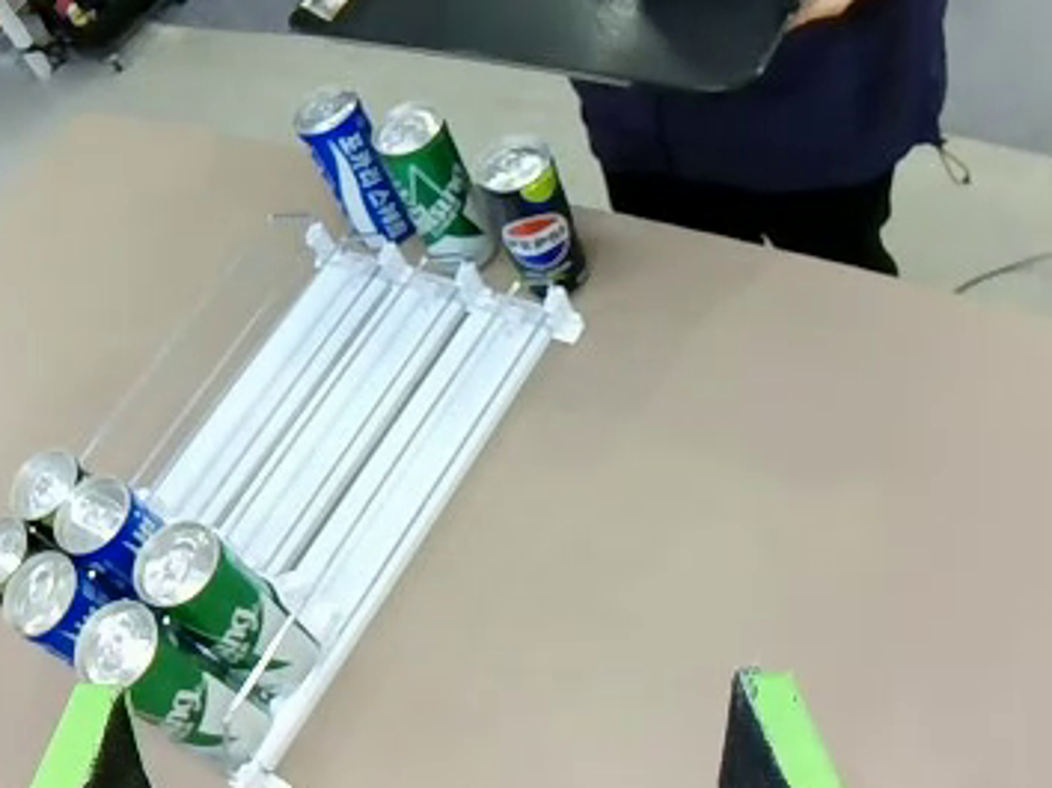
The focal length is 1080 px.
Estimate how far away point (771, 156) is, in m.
0.88
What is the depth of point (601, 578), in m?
0.62
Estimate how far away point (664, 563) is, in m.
0.62
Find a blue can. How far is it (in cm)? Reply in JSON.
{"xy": [331, 123], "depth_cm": 76.2}
